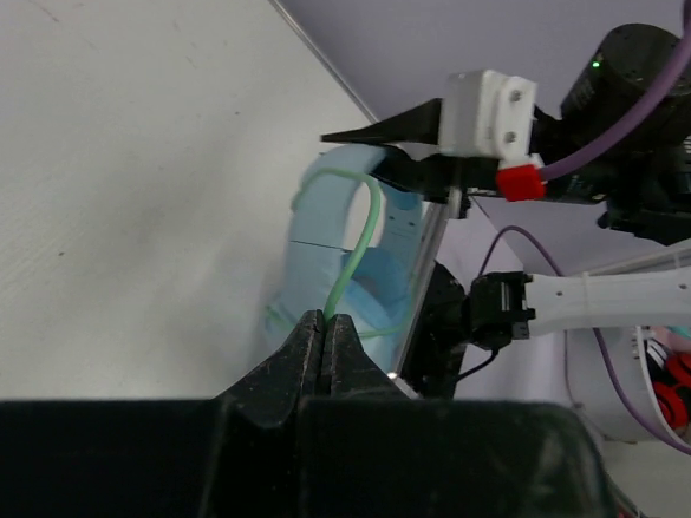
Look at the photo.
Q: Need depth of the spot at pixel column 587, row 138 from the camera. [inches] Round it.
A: ~11 in
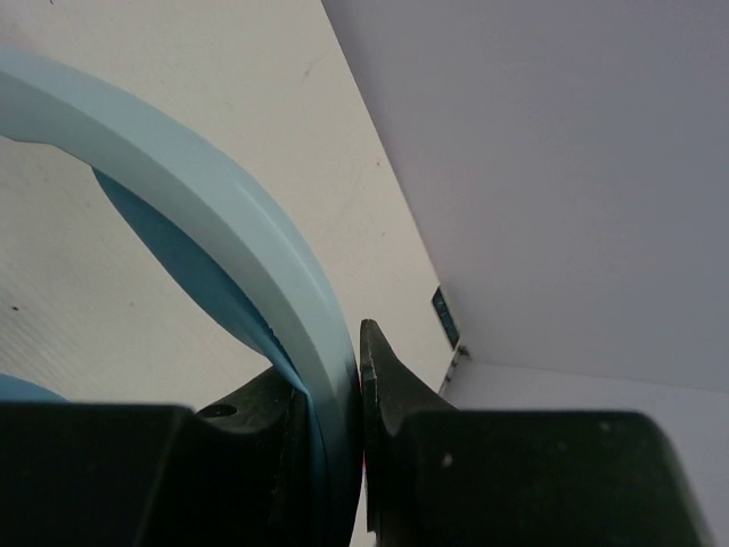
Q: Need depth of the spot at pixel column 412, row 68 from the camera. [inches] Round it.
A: ~18 in
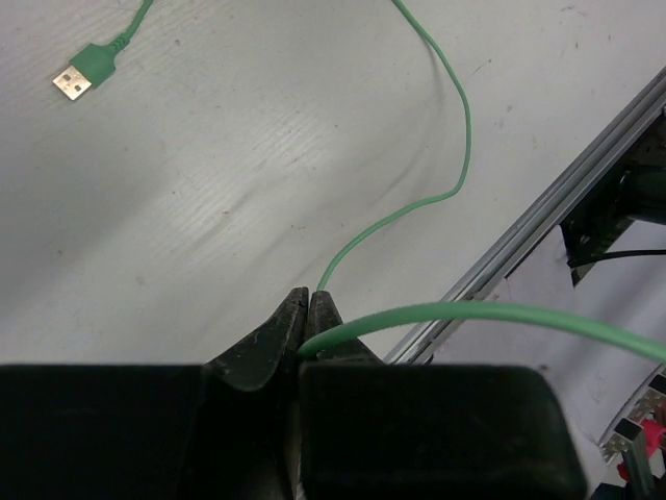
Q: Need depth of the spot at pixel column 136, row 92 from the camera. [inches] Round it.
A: ~9 in
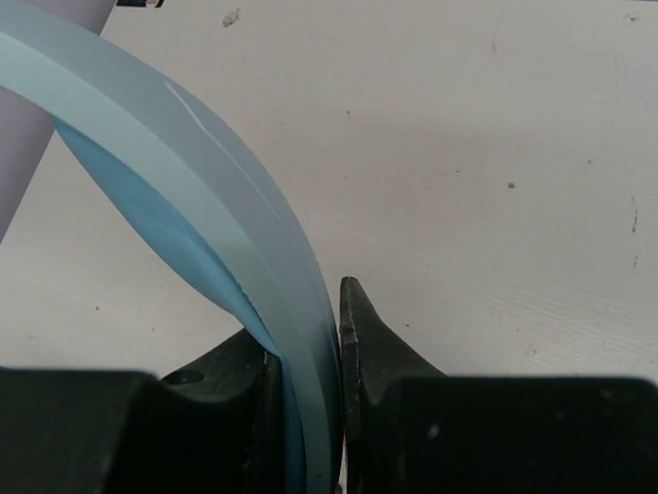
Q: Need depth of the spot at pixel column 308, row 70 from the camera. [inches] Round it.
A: ~24 in
